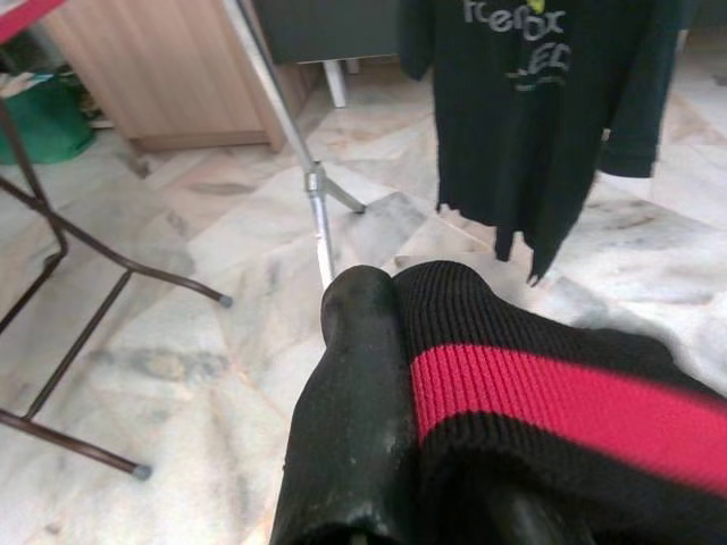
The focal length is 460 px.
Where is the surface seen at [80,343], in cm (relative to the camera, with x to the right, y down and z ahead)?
(-57.8, 13.6, 91.2)

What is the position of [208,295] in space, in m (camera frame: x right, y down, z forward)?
(-0.363, 0.046, 1.044)

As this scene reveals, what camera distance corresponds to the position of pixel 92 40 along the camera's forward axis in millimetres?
1240

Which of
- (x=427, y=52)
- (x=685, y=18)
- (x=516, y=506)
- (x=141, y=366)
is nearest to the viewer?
(x=516, y=506)

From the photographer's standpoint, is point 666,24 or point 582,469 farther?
point 666,24

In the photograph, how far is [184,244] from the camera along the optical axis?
4.085ft

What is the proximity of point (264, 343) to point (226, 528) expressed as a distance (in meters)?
0.361

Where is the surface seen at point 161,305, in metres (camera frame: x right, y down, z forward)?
(-0.507, 0.075, 1.124)

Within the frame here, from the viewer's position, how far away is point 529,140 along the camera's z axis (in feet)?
2.036

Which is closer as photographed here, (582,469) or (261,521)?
(582,469)

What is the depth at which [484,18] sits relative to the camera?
1.862 feet

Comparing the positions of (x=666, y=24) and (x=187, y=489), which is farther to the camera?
(x=187, y=489)

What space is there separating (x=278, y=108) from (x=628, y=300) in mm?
762

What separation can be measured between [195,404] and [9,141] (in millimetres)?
593

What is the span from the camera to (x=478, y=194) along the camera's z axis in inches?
33.01

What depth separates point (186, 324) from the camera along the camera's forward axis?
1.073m

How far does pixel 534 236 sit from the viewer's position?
0.769m

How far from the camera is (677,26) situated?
0.414 meters

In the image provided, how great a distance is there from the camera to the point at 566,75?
0.536 m

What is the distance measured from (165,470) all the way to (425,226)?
30.44 inches

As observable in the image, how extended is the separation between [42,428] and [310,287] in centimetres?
58.4

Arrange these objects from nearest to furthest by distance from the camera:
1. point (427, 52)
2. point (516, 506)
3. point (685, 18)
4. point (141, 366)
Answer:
point (516, 506) < point (685, 18) < point (427, 52) < point (141, 366)

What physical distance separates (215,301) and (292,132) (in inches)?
20.39
